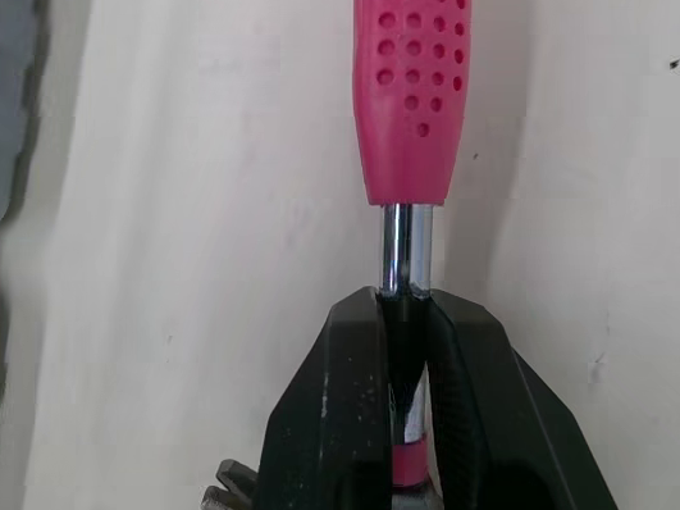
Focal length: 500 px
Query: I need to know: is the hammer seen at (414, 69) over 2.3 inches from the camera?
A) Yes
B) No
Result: A) Yes
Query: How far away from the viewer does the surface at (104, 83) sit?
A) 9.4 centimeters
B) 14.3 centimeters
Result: B) 14.3 centimeters
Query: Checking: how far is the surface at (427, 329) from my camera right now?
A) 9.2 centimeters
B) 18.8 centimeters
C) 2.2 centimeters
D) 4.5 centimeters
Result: A) 9.2 centimeters
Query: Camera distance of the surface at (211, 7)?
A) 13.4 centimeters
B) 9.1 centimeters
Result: A) 13.4 centimeters
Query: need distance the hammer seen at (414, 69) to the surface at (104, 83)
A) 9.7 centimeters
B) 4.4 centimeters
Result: A) 9.7 centimeters
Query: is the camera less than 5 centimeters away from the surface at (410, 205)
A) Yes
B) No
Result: B) No
